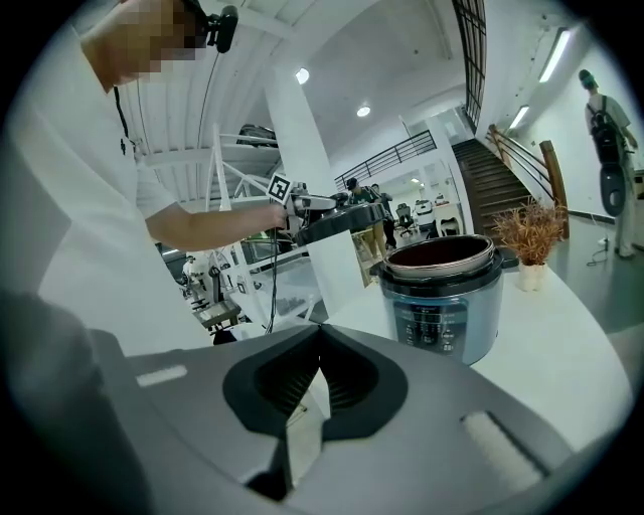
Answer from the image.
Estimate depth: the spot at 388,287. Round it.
10 inches
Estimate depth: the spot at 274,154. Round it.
45 inches
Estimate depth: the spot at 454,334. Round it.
6 inches
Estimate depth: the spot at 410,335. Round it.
8 inches
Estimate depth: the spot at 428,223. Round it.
180 inches
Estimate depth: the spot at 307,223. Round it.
17 inches
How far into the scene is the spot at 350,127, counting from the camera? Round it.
216 inches
